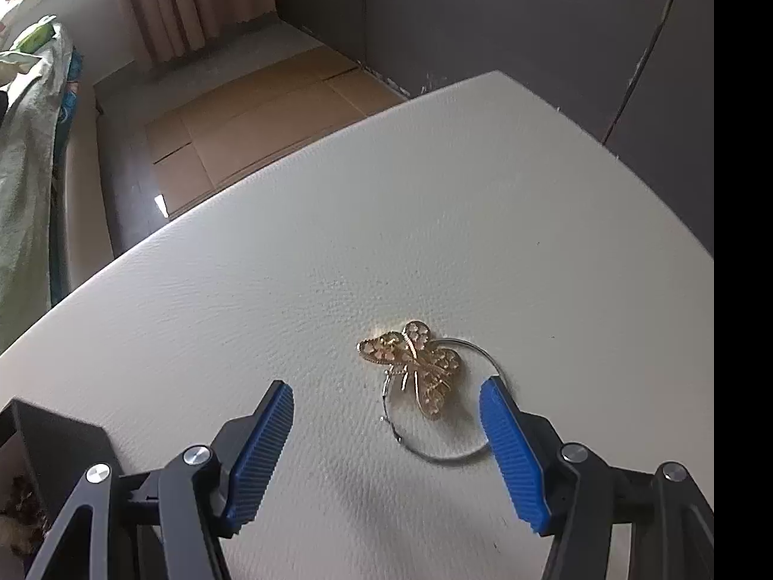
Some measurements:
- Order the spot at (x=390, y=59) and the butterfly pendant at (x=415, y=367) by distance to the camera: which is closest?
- The butterfly pendant at (x=415, y=367).
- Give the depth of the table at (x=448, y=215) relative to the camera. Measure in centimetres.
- 17.5 centimeters.
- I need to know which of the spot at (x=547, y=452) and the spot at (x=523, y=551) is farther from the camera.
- The spot at (x=523, y=551).
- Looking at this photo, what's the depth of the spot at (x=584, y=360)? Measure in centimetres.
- 13.7 centimeters.
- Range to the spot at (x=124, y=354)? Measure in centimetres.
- 15.1 centimeters.
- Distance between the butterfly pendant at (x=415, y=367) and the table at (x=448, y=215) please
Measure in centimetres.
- 7.8 centimeters.
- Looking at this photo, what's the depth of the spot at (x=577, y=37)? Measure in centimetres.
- 40.1 centimeters.
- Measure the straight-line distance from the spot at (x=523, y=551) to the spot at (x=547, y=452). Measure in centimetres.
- 7.3 centimeters.
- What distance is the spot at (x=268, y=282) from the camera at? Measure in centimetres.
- 16.4 centimeters.
